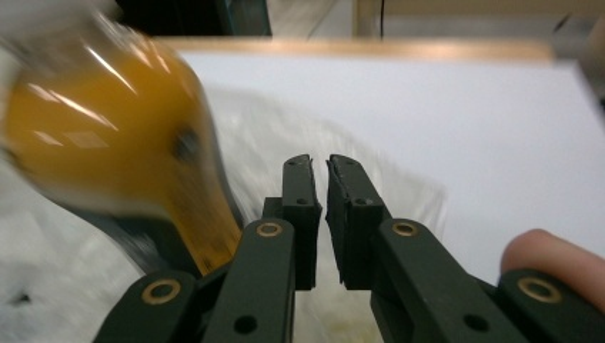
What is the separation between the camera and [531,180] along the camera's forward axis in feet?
0.668

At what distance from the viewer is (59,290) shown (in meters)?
0.179

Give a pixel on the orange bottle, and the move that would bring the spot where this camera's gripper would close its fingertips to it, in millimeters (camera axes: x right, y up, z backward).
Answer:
(113, 135), offset (-58, 16, 31)

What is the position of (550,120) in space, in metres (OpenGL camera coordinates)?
(0.196, 0.040, -0.243)

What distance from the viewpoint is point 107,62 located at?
0.270ft

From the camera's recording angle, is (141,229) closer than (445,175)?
Yes

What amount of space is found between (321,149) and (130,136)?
7.13 inches

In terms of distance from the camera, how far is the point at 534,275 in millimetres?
60

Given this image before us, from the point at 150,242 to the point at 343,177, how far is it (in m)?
0.072

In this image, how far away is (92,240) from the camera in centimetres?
20.4

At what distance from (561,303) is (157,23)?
1574 mm

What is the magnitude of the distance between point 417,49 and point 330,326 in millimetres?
367

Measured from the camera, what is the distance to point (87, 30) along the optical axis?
0.079m

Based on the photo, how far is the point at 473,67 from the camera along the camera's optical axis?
1.040 feet

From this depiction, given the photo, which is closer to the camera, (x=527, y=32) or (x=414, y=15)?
(x=414, y=15)

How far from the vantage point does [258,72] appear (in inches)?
14.76

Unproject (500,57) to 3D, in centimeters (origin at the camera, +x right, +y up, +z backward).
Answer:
(22.9, 13.1, -35.6)

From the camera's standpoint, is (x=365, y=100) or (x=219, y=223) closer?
(x=219, y=223)
